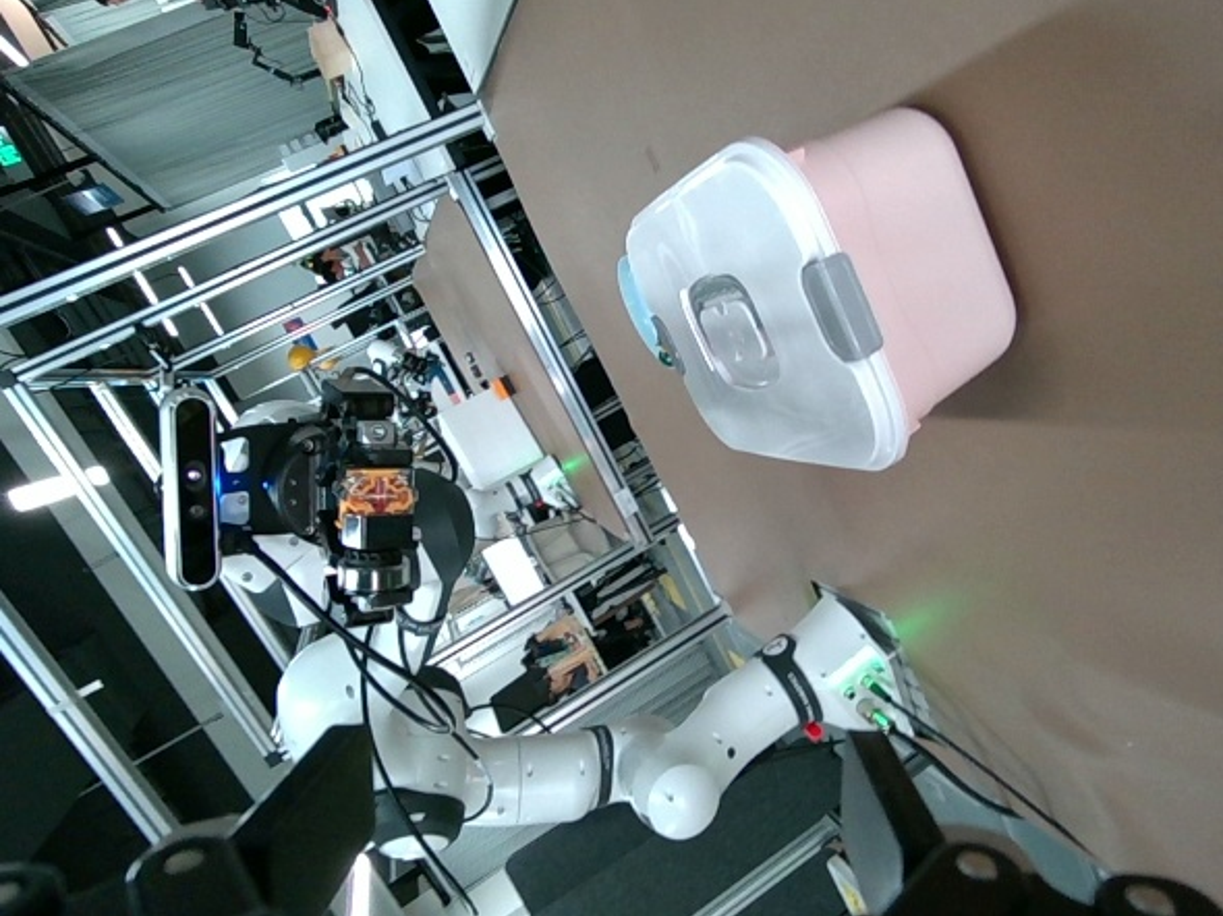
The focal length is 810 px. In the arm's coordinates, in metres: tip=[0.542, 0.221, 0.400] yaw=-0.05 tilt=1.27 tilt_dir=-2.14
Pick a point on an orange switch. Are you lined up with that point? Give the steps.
Orange switch: at (376, 500)
Where the gripper would land, going straight down: right of the picture
Offset right in the picture: about -0.233 m
Offset up in the picture: about -0.260 m
Picture right, in the arm's axes = (cos(yaw), sin(yaw)) = (cos(-0.05), sin(-0.05)) = (0.999, -0.050)
Picture up, in the arm's axes = (-sin(yaw), cos(yaw)) = (0.050, 0.999)
Move = offset right * picture right + offset up * picture up = -0.233 * (0.999, -0.050) + (-0.260) * (0.050, 0.999) = (-0.246, -0.248) m
New position = tip + move = (0.542, 0.221) + (-0.246, -0.248) = (0.296, -0.027) m
Length of the move = sqrt((-0.246)^2 + (-0.248)^2) = 0.349 m
Lined up (within 0.02 m)? 0.349 >= 0.02, so no
